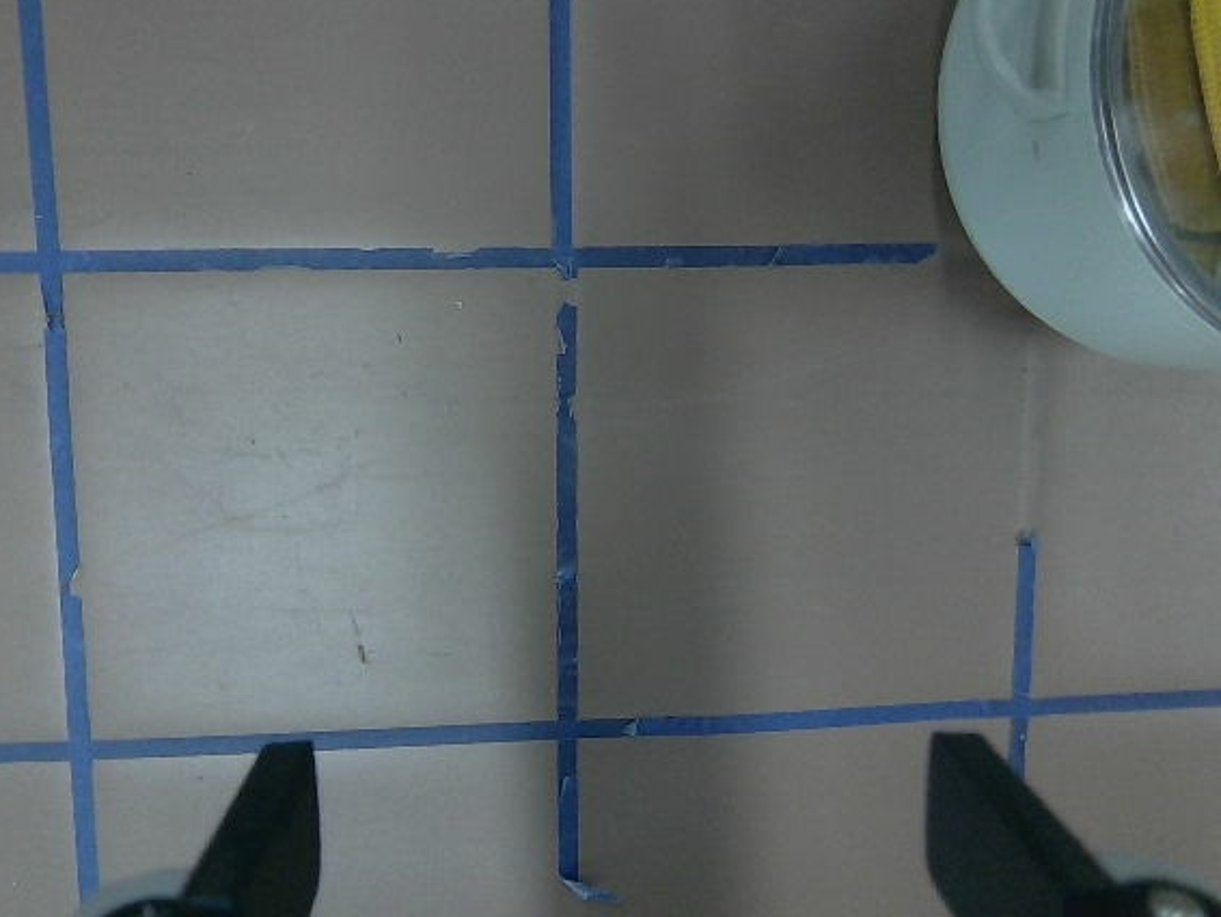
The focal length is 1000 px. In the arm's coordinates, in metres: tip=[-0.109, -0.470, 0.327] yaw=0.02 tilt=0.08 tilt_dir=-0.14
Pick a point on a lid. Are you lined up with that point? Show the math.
Lid: at (1157, 65)
Where the gripper would land: (512, 441)
Offset right in the image ≈ 0.282 m
Offset up in the image ≈ 0.169 m
Image right, in the arm's axes = (cos(yaw), sin(yaw)) = (cos(0.02), sin(0.02)) = (1.000, 0.020)
Image up, in the arm's axes = (-sin(yaw), cos(yaw)) = (-0.020, 1.000)
Move = offset right × image right + offset up × image up = 0.282 × (1.000, 0.020) + 0.169 × (-0.020, 1.000) = (0.279, 0.175) m
New position = tip + move = (-0.109, -0.470) + (0.279, 0.175) = (0.170, -0.295) m
Length of the move = √(0.279² + 0.175²) = 0.329 m
Lined up (within 0.02 m)? 0.329 ≥ 0.02, so no
